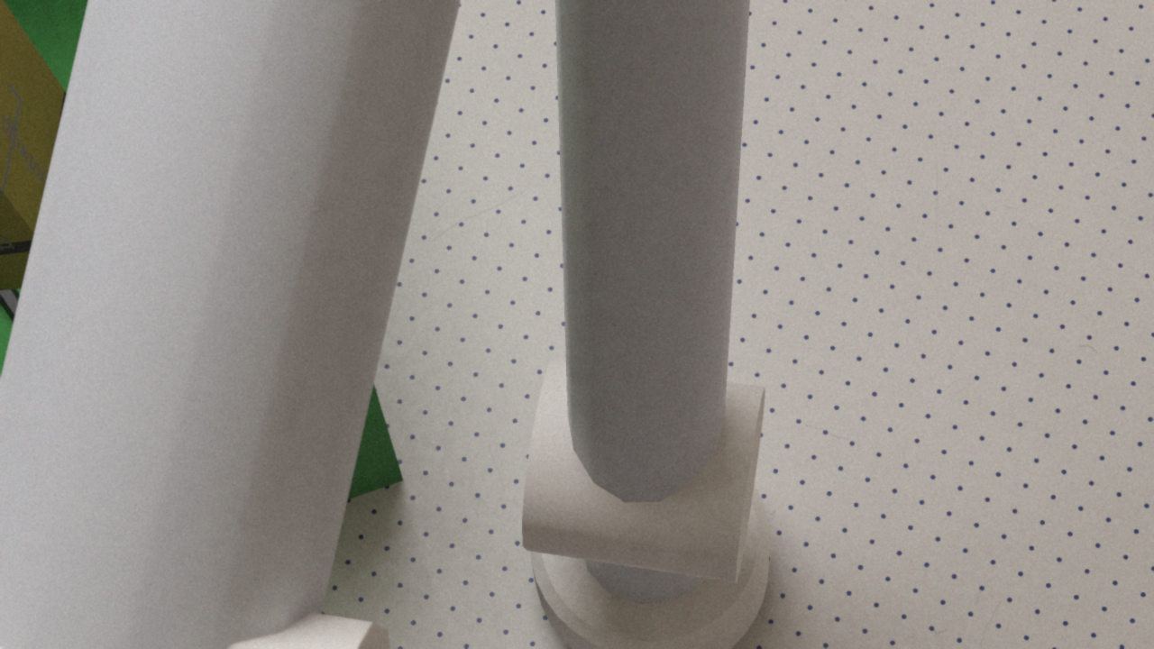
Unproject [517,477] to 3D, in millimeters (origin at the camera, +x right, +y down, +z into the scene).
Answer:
(-21, 54, 990)

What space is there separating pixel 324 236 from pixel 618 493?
1.659 feet

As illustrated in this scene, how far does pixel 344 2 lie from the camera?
0.35 metres

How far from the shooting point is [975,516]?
3.205ft

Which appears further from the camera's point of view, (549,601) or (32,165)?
(549,601)

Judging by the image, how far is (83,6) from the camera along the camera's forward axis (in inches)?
42.01

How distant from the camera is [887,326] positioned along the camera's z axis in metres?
1.01

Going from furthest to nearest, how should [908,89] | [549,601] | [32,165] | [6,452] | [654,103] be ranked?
1. [908,89]
2. [549,601]
3. [32,165]
4. [654,103]
5. [6,452]

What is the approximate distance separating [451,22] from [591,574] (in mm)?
586

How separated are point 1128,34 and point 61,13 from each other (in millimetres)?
400

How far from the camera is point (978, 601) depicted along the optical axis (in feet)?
3.17

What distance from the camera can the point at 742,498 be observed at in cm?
84.8

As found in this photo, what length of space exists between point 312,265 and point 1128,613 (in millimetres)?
660

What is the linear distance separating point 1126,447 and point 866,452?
0.09 meters

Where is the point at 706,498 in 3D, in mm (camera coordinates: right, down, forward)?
(39, 53, 849)

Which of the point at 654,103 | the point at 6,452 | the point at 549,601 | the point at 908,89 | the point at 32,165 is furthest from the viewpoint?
the point at 908,89

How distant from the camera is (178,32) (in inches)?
13.62

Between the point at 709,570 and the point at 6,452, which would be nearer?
the point at 6,452

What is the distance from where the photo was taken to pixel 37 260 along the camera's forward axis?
357 mm

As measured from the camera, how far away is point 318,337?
351 mm

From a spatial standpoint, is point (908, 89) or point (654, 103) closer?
point (654, 103)

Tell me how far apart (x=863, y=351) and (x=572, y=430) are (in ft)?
0.62

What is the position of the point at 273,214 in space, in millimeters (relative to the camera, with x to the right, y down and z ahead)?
(-37, -13, 346)
